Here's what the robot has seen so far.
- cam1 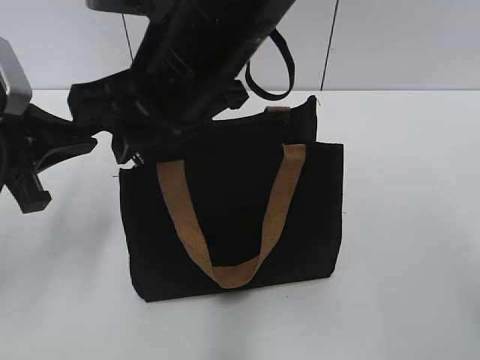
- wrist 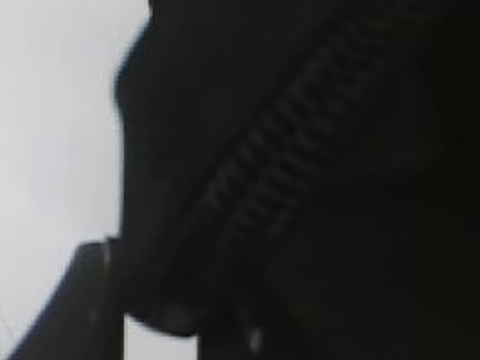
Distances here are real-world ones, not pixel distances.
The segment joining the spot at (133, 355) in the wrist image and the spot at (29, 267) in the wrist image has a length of 2.2 in.
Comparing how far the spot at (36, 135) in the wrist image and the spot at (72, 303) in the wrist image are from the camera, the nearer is the spot at (72, 303) in the wrist image.
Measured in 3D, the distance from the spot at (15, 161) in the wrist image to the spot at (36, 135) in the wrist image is 0.5 in.
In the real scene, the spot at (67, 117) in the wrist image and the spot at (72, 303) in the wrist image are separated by 10.5 in, point to point.
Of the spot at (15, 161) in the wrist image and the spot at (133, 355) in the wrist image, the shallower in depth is the spot at (133, 355) in the wrist image.
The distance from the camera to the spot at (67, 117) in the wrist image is 14.1 in.
